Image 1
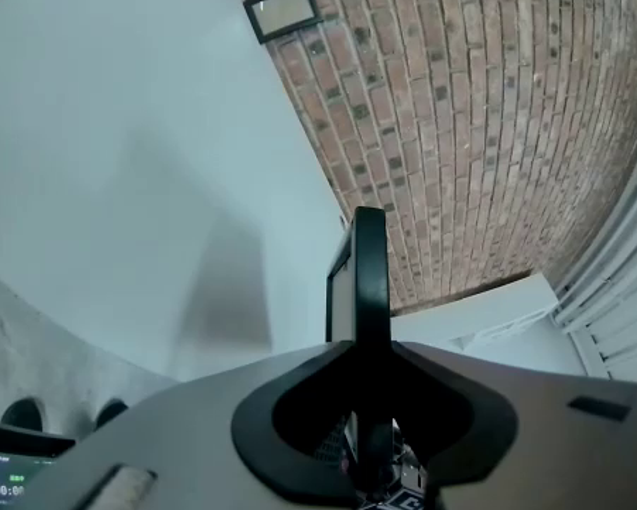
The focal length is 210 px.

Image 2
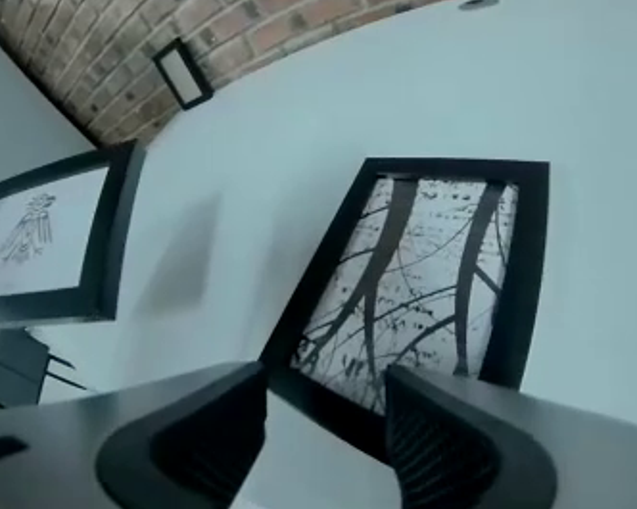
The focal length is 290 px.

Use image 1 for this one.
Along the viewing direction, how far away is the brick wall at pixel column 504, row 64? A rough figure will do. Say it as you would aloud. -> thirty-one centimetres
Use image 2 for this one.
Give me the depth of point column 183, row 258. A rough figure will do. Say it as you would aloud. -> twenty-seven centimetres
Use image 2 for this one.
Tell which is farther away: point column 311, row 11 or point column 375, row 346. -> point column 311, row 11
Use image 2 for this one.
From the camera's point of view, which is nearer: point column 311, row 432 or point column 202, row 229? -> point column 311, row 432
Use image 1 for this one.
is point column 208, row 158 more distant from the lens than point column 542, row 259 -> no
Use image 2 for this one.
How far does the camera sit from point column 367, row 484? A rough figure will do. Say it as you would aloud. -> eleven centimetres
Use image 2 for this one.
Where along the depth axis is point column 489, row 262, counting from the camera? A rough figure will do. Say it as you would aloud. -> thirteen centimetres
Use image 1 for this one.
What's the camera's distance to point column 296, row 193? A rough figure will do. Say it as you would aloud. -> forty-two centimetres
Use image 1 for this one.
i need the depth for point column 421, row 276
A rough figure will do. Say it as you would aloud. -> one hundred fifteen centimetres
